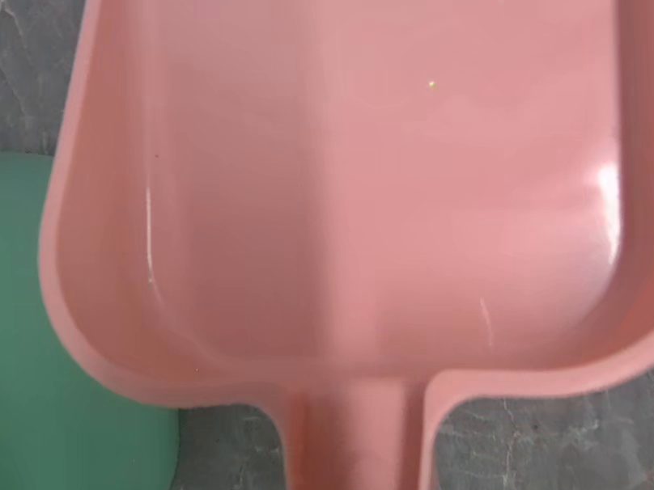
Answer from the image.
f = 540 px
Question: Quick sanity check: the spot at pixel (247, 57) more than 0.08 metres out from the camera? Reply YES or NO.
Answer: YES

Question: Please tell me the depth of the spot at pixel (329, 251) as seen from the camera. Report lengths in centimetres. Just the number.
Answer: 13

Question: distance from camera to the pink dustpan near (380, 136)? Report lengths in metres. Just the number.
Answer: 0.12

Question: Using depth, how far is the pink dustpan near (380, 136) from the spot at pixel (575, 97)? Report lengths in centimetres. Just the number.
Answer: 4

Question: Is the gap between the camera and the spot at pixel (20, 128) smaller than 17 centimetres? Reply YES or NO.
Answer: NO

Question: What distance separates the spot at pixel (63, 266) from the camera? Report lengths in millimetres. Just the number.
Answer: 113

